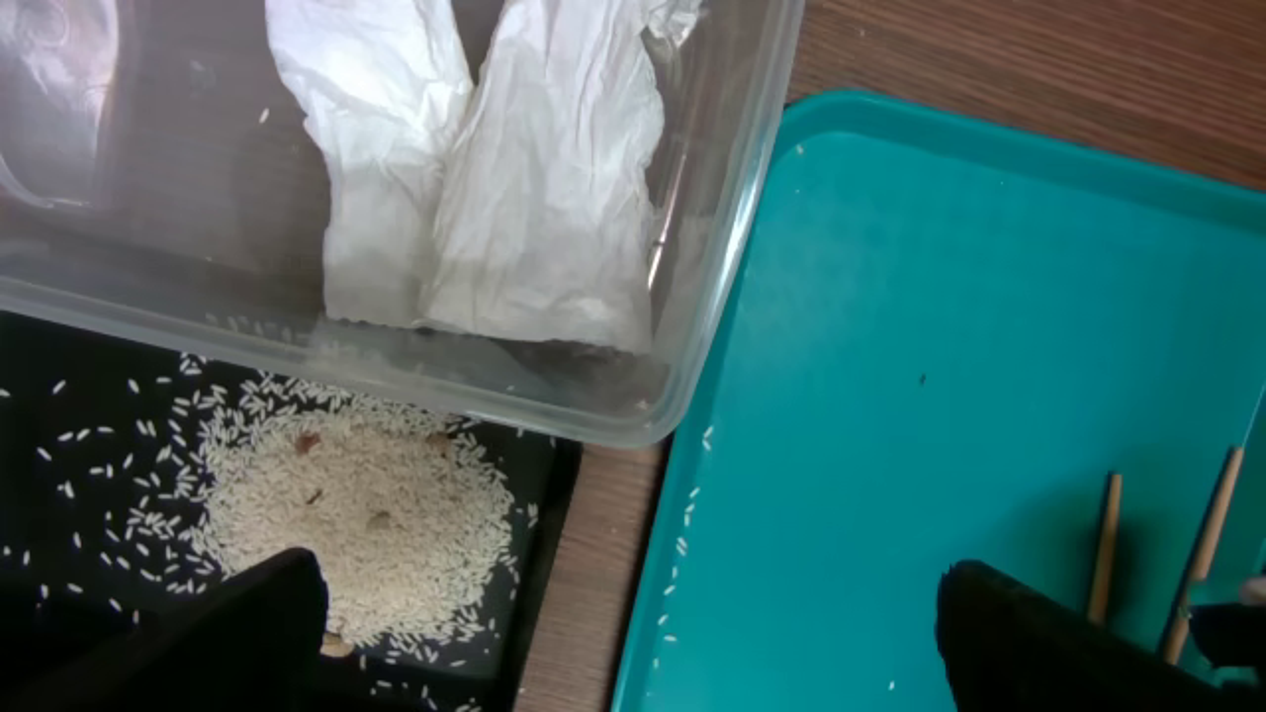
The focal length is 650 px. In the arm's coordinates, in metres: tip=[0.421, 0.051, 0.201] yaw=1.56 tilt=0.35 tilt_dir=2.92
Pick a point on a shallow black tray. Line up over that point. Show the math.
Shallow black tray: pixel (50, 355)
Where the gripper would land: (605, 430)
Error right in the picture ~ -0.239 m
Error up in the picture ~ 0.012 m
Picture right, in the arm's axes = (cos(yaw), sin(yaw)) = (cos(1.56), sin(1.56)) = (0.011, 1.000)
Picture up, in the arm's axes = (-sin(yaw), cos(yaw)) = (-1.000, 0.011)
Move = error right * picture right + error up * picture up = -0.239 * (0.011, 1.000) + 0.012 * (-1.000, 0.011) = (-0.015, -0.239) m
Goal = tip + move = (0.421, 0.051) + (-0.015, -0.239) = (0.406, -0.188) m
Distance to move = sqrt((-0.015)**2 + (-0.239)**2) = 0.239 m
Already lined up (within 0.02 m)? 0.239 >= 0.02, so no
